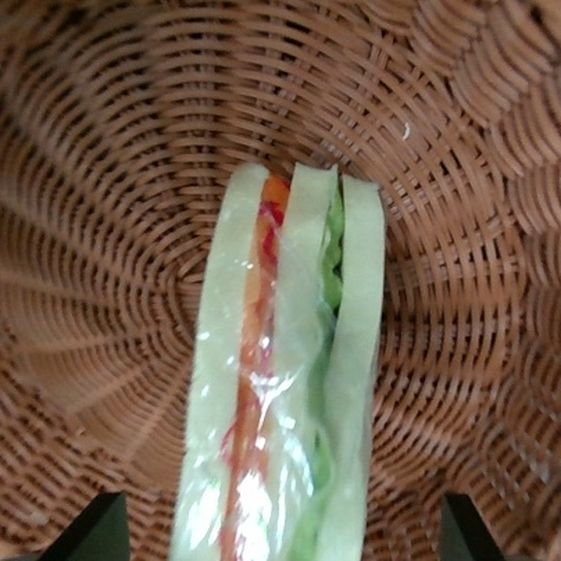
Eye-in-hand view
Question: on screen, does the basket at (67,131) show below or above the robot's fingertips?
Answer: above

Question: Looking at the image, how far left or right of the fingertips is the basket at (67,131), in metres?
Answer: left 0.082m

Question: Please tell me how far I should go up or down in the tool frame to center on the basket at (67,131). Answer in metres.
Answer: up 0.117m

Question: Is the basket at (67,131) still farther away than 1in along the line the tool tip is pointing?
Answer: yes

